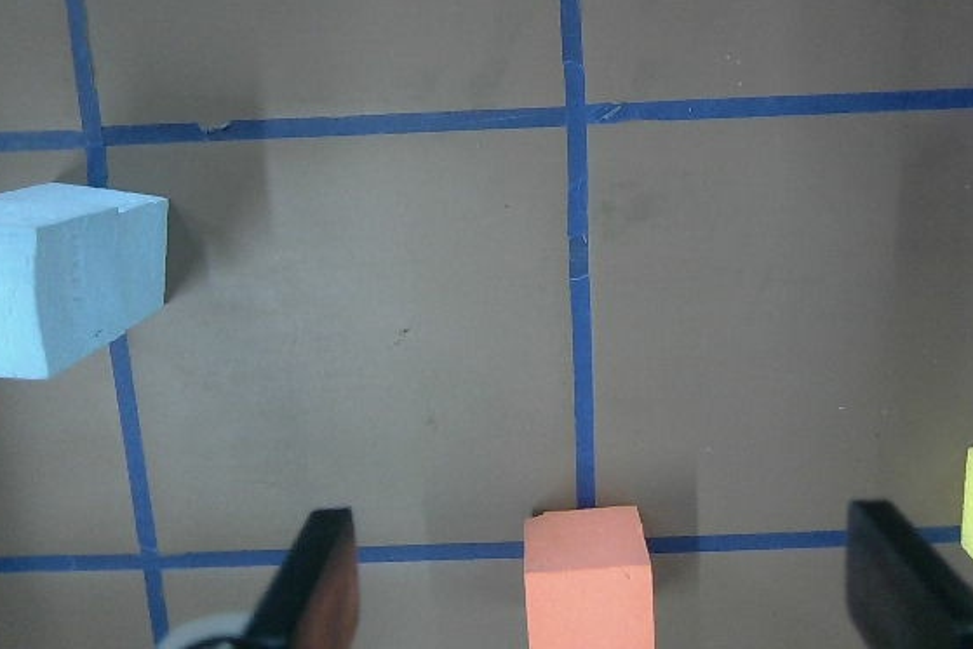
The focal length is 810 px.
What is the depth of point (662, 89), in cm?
40.1
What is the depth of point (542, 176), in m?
0.410
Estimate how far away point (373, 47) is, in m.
0.399
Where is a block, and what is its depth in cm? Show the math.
Location: (589, 569)
Edge pixels: (526, 582), (651, 576)
Apparent size = √((651 - 526)² + (582 - 576)²) = 125 px
True size ≈ 6.0 cm
Depth = focal length · true size / apparent size = 810 · 6.0 / 125 = 38.9 cm
